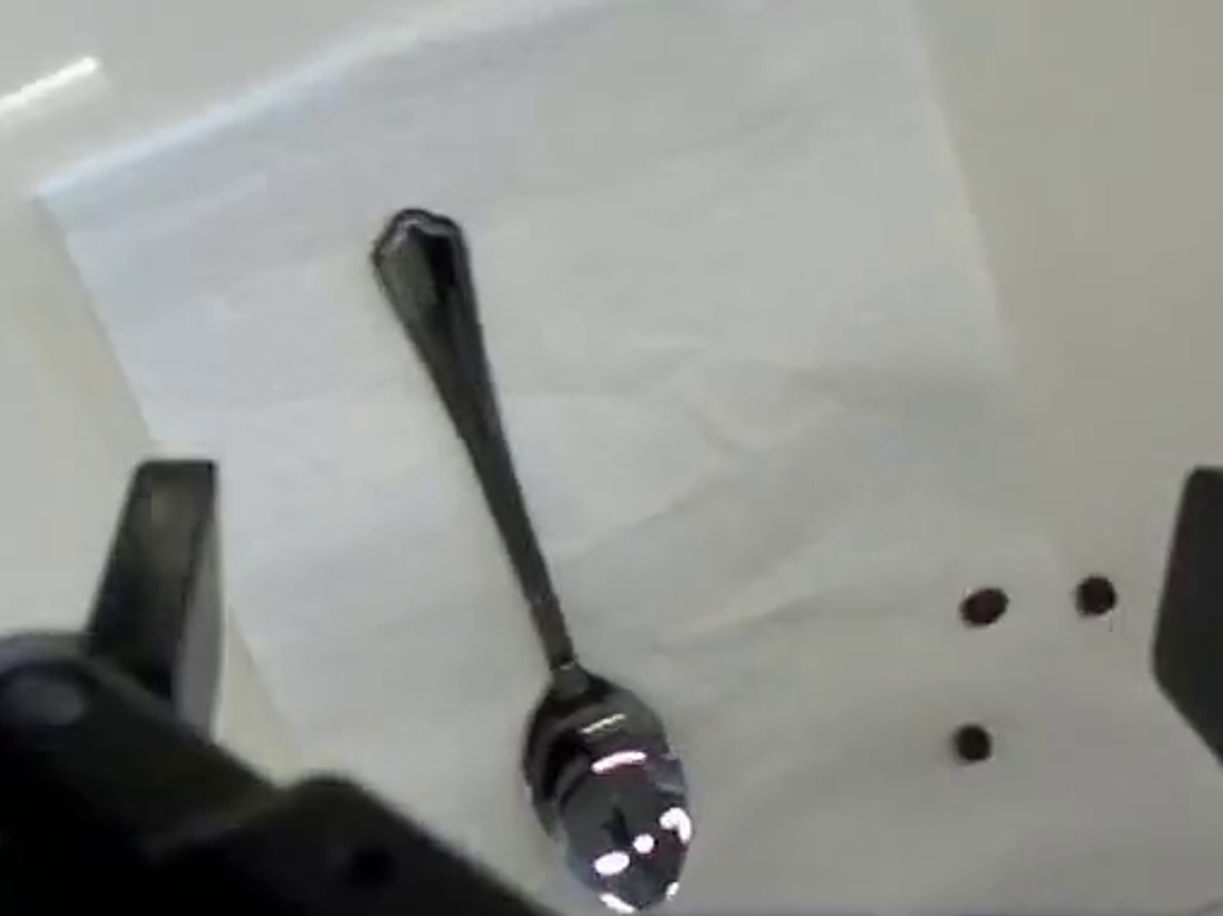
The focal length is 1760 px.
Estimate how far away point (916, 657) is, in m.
0.41
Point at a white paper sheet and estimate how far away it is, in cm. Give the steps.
Position in the image: (659, 111)
Edges: (277, 705), (1008, 384)
Size in pixels = √((1008 - 277)² + (705 - 384)²) = 798 px
Physical size ≈ 17.7 cm
Distance = focal length · physical size / size in pixels = 1760 · 17.7 / 798 = 39.0 cm
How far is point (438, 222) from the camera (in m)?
0.37
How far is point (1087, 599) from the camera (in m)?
0.41
